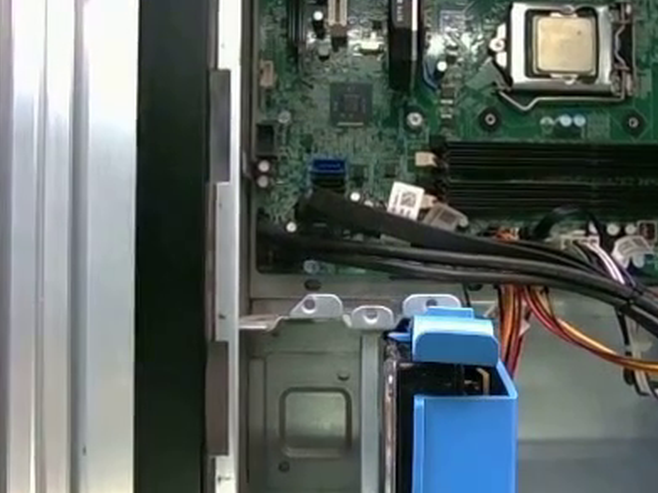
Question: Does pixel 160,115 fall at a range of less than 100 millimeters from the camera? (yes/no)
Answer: no

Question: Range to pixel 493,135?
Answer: The camera is 13.3 inches from pixel 493,135.

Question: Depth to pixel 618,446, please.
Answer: It's 13.2 inches away.

